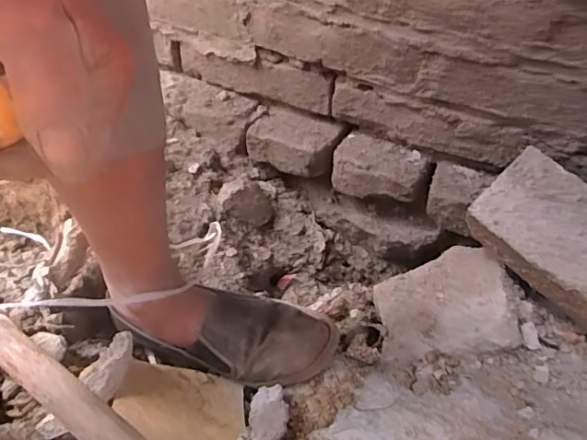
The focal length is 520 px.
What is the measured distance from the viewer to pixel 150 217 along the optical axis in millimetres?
494

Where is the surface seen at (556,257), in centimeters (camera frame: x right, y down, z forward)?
(25.9, 3.7, 49.7)

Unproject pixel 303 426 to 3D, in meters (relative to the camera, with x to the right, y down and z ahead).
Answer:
(0.010, 0.195, 0.493)

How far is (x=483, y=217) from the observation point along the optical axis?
527 mm

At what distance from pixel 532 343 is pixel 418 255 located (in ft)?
0.720

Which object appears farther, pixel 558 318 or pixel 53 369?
pixel 558 318

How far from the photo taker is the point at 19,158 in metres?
0.234

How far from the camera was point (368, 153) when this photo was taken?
2.159 feet

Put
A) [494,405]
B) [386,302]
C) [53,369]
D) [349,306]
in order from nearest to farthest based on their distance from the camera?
1. [53,369]
2. [494,405]
3. [386,302]
4. [349,306]

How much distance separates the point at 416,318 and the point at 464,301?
2.19 inches

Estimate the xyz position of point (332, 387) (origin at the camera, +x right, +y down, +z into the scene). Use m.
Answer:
(0.039, 0.169, 0.523)

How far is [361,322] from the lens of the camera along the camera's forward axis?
2.130ft

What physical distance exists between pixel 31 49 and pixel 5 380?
1.370 feet

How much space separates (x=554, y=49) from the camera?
1.641 ft

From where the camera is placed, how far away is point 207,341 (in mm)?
544

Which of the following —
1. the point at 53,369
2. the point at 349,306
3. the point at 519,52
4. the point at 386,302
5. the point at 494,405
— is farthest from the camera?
the point at 349,306

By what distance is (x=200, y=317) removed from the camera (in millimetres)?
545

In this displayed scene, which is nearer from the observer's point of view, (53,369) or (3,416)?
(53,369)

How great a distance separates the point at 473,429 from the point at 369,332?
0.657 feet

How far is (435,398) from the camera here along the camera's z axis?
1.572 feet

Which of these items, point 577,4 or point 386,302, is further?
point 386,302

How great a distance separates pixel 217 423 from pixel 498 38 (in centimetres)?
47.2

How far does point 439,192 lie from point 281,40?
269 mm
